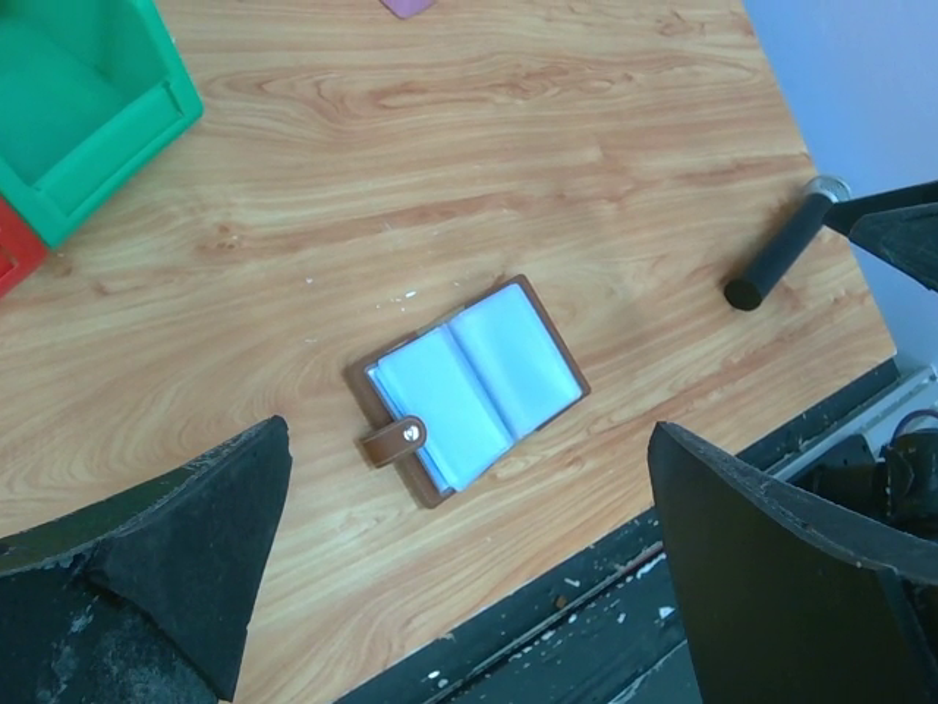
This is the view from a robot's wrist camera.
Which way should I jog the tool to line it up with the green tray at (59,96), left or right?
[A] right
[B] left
B

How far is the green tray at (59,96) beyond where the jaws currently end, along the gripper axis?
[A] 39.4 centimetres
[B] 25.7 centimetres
B

